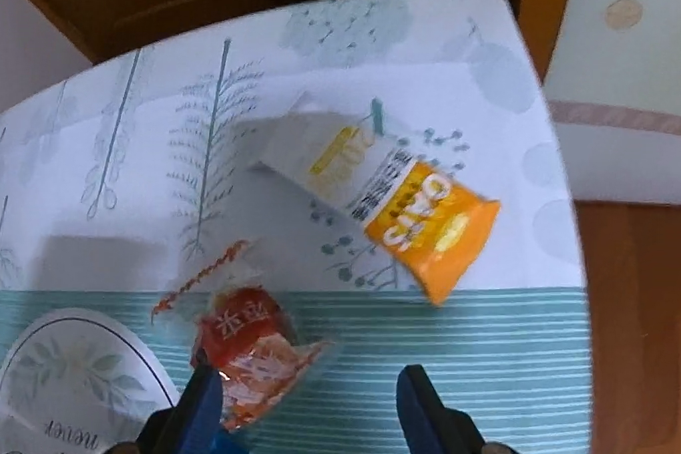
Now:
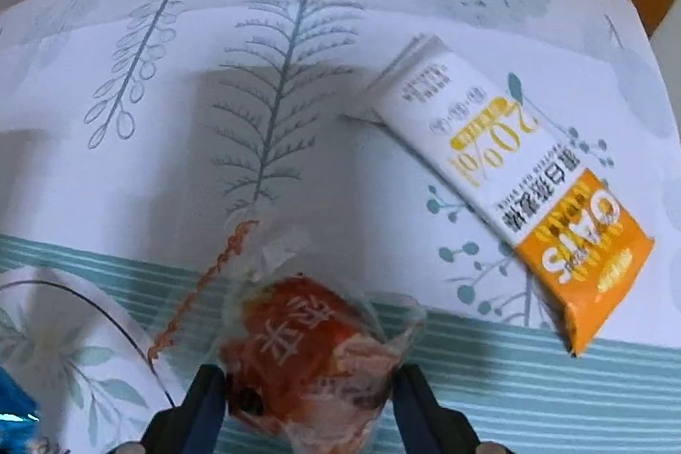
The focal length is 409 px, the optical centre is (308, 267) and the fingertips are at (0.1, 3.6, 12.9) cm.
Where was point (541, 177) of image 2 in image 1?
[380, 177]
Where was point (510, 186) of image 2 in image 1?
[357, 190]
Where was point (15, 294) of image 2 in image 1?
[49, 331]
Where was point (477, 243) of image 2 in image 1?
[350, 236]
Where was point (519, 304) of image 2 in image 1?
[388, 274]
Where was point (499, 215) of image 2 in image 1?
[349, 213]
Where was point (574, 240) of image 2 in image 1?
[411, 217]
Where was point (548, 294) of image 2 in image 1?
[403, 263]
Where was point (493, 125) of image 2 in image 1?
[342, 149]
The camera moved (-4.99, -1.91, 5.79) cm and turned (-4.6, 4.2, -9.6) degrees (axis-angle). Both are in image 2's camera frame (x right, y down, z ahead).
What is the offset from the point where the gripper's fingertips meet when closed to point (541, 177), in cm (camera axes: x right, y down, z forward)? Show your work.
In image 1: (380, 177)
Lens distortion: too large to triangulate
Estimated depth ≈ 11.6 cm
Right of the camera ≈ 7.6 cm
Down from the camera ≈ -3.0 cm
From the fingertips = (right, down, depth) − fingertips = (7.6, -3.0, 11.6) − (0.1, 3.6, 12.9) = (7.5, -6.6, -1.3) cm
Would the fingertips close on that exact spot? no
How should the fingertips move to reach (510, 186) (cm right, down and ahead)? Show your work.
In image 1: (357, 190)
Lens distortion: too large to triangulate
Estimated depth ≈ 11.8 cm
Right of the camera ≈ 6.5 cm
Down from the camera ≈ -2.6 cm
From the fingertips = (right, down, depth) − fingertips = (6.5, -2.6, 11.8) − (0.1, 3.6, 12.9) = (6.4, -6.2, -1.1) cm
Would the fingertips close on that exact spot? no
